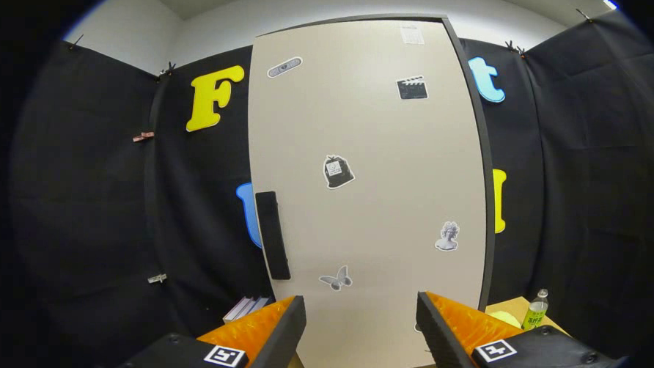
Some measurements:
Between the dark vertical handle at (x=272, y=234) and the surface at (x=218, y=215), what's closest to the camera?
dark vertical handle at (x=272, y=234)
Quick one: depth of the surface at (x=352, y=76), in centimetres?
34.8
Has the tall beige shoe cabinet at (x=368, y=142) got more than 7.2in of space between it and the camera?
Yep.
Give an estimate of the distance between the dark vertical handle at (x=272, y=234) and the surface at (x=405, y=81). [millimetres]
347
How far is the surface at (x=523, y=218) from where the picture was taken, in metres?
0.733
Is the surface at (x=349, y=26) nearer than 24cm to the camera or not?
Nope.
